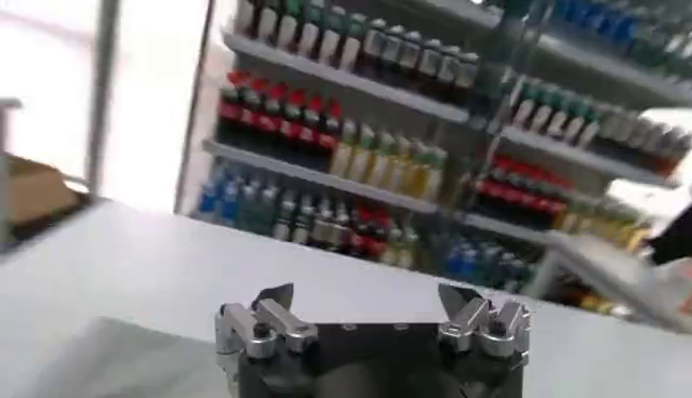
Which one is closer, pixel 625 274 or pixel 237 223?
pixel 625 274

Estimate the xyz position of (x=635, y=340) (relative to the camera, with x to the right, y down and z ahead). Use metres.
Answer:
(0.500, 0.237, 0.614)

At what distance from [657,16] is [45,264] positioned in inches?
76.60

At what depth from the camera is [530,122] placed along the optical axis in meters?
1.385

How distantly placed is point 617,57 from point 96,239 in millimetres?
1743

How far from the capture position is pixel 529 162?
1641mm

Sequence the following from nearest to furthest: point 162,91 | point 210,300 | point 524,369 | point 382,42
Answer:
point 210,300 → point 524,369 → point 382,42 → point 162,91

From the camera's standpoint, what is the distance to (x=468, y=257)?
1.471 metres

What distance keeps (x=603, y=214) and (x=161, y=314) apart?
5.629 feet

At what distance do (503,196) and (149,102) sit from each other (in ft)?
5.770

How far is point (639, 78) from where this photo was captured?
137.3 centimetres

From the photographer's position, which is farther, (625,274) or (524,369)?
(625,274)

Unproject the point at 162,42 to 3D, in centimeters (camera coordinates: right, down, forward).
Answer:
(-90.5, -78.9, 173.9)

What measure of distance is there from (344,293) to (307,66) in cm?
96.1

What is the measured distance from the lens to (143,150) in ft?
6.236

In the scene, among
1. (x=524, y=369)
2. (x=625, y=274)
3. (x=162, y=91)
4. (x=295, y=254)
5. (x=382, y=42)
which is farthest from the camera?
(x=162, y=91)

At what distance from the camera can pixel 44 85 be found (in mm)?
1759

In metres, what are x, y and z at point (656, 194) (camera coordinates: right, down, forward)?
(1.509, -0.045, 1.723)

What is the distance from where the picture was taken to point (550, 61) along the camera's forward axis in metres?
1.458

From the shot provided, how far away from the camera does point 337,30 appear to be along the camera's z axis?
4.013ft

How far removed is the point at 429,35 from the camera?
1.502m

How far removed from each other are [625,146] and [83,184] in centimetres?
261.4

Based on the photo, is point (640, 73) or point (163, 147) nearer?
point (640, 73)
